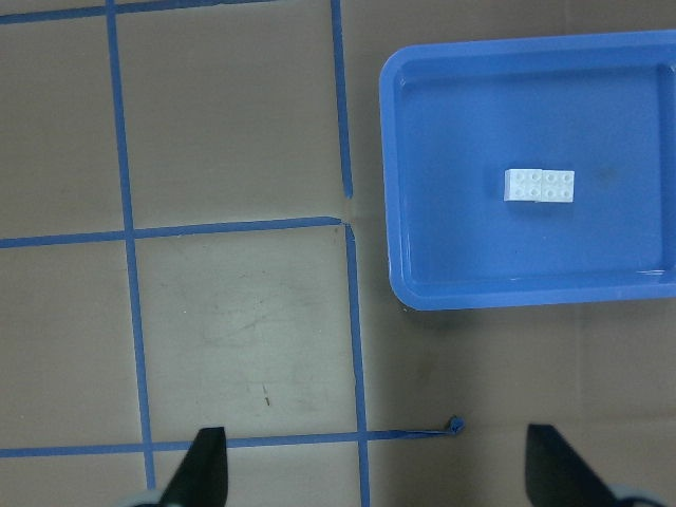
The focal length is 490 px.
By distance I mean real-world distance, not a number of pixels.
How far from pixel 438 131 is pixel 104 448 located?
1.676ft

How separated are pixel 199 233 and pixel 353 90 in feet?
0.745

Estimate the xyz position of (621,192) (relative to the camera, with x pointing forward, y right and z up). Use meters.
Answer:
(0.518, 0.297, 0.066)

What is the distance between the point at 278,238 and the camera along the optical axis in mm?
533

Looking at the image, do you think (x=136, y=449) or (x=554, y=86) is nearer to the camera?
(x=554, y=86)

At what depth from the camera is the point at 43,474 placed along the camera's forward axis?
1.826 ft

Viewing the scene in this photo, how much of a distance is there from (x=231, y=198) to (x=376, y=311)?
200 mm

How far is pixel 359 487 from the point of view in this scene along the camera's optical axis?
548 millimetres

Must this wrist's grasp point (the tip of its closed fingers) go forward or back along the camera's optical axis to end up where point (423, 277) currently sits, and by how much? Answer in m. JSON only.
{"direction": "forward", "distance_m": 0.369}

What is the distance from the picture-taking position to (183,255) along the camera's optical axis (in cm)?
53.7

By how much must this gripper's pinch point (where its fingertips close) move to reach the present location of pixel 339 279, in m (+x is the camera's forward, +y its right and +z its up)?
(0.373, -0.014, 0.031)

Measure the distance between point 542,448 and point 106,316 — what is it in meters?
0.517

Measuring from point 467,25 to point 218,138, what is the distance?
289mm

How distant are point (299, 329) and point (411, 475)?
0.206 metres

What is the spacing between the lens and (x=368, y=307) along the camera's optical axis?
0.535m

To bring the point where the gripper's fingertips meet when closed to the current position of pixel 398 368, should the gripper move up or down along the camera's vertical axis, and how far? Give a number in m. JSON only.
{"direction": "down", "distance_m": 0.066}

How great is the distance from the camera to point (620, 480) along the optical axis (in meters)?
0.539

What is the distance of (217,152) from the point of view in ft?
1.735

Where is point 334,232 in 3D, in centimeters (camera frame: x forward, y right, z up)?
(53.1, -0.7, 2.5)

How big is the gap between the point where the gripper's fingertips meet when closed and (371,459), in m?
0.422

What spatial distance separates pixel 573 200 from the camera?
0.519 meters

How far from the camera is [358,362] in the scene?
0.538m

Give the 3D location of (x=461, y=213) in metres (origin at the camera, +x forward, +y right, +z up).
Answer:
(0.524, 0.129, 0.045)
